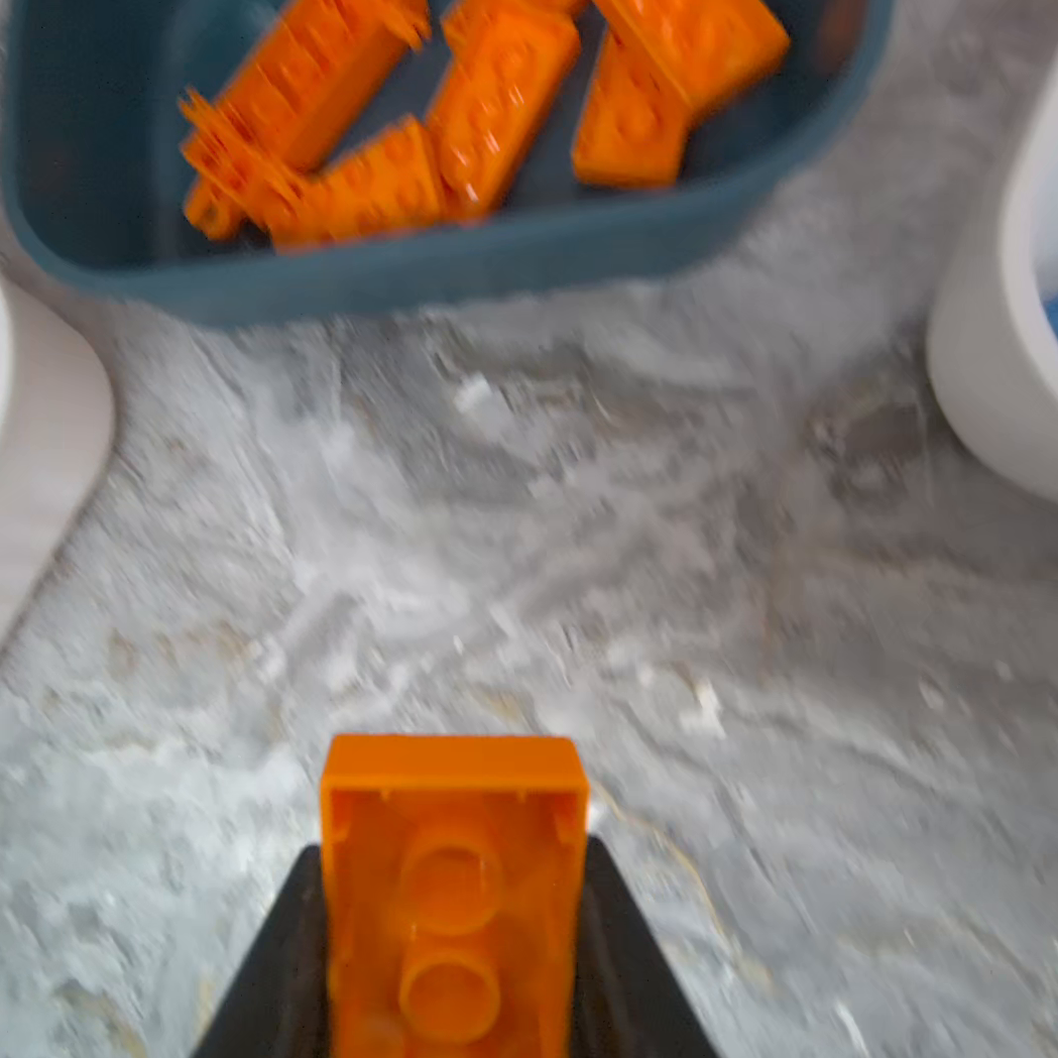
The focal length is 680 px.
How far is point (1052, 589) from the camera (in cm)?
18.5
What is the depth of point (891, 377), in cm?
20.1
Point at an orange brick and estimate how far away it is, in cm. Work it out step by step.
Pixel: (452, 819)
Edge pixels: (328, 923), (575, 923)
Span in pixels = 575 − 328 = 247 px
True span ≈ 2.9 cm
Distance = focal length × true span / span in pixels = 680 × 2.9 / 247 = 8.0 cm
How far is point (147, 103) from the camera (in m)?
0.26
